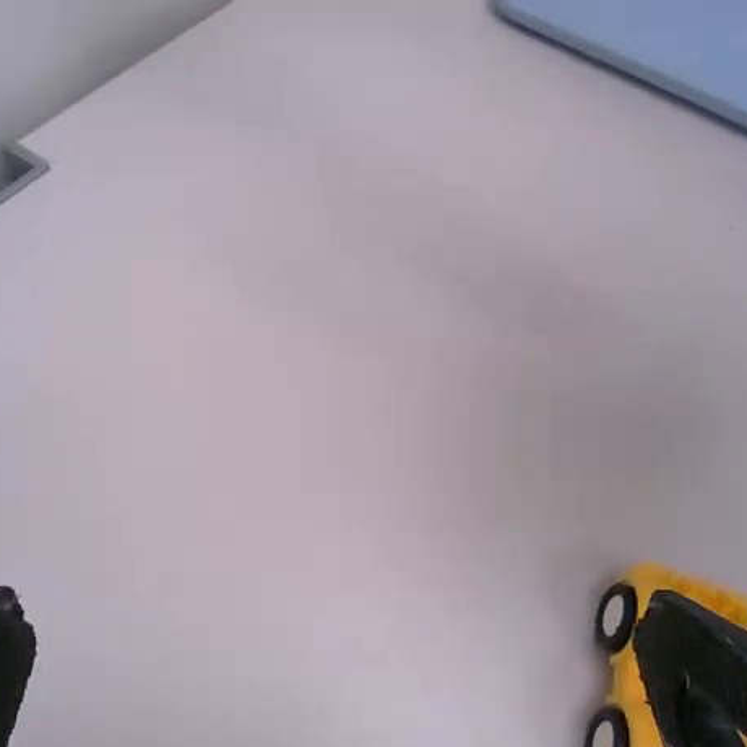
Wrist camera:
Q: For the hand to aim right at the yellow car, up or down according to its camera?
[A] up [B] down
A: B
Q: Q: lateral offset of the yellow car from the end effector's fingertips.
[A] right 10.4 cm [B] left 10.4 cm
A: A
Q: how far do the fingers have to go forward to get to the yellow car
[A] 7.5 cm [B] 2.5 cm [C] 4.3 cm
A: A
